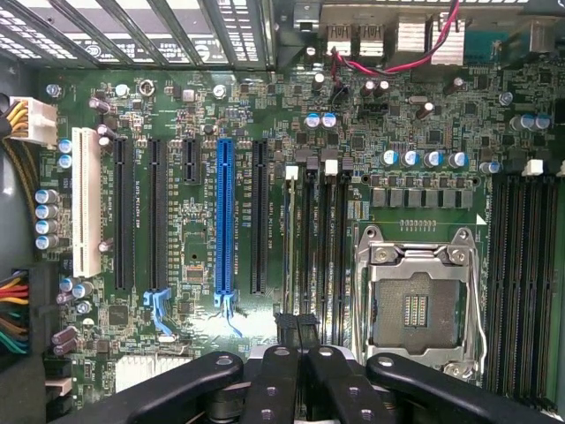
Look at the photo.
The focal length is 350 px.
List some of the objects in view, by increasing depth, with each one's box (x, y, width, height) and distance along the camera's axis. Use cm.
white power connector: [10, 96, 47, 53]; 19.2 cm
black power connector: [12, 261, 48, 93]; 19.8 cm
green motherboard: [39, 62, 526, 345]; 20.7 cm

